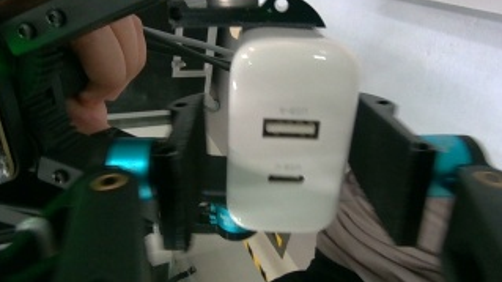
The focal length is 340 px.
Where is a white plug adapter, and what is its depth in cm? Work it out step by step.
Pixel: (295, 70)
Opposite edges: (229, 127), (351, 133)
Span in pixels = √((351 - 229)² + (133 - 127)²) = 122 px
Real span ≈ 3.3 cm
Distance = focal length × real span / span in pixels = 340 × 3.3 / 122 = 9.2 cm
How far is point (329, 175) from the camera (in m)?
0.094
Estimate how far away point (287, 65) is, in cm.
8.5
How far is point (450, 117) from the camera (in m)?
0.276
